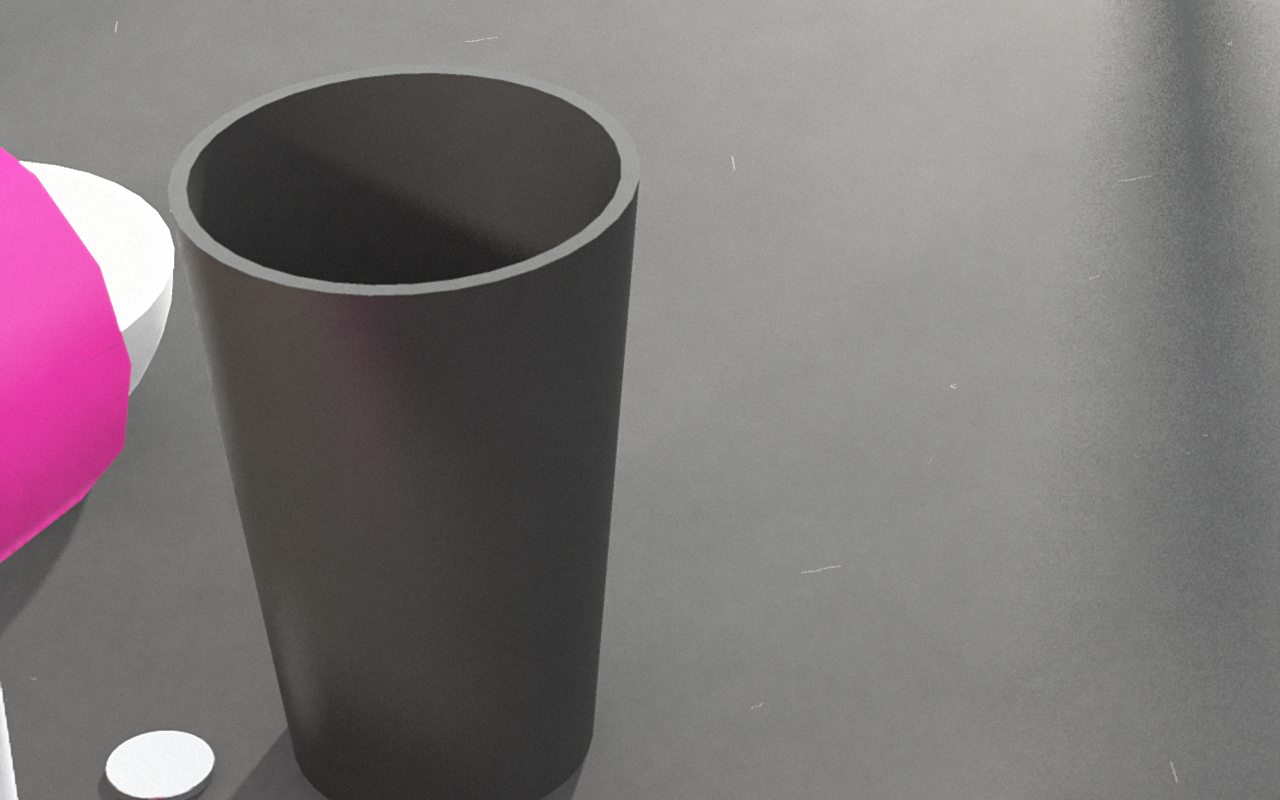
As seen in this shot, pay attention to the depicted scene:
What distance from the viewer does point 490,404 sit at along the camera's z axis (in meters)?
0.599

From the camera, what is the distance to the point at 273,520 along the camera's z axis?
62.2cm

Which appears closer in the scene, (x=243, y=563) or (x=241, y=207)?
(x=241, y=207)

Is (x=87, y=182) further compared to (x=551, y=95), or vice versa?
(x=87, y=182)

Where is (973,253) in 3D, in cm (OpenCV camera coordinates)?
(7.1, -3.1, 81.1)

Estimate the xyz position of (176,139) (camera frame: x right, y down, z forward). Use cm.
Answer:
(-10.6, -5.9, 86.4)

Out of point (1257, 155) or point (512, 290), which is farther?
point (1257, 155)

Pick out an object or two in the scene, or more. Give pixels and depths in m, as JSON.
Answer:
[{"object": "coin", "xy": [160, 767], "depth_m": 0.665}]

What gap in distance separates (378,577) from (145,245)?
16.4cm

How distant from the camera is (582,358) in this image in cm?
60.7

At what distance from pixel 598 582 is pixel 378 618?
0.139 ft

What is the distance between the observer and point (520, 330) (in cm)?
59.3

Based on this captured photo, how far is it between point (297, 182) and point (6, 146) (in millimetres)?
236

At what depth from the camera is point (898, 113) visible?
0.865 m

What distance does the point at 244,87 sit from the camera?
885mm

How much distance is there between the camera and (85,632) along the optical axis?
703 millimetres

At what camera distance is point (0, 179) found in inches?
18.00

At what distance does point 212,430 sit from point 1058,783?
0.198 metres
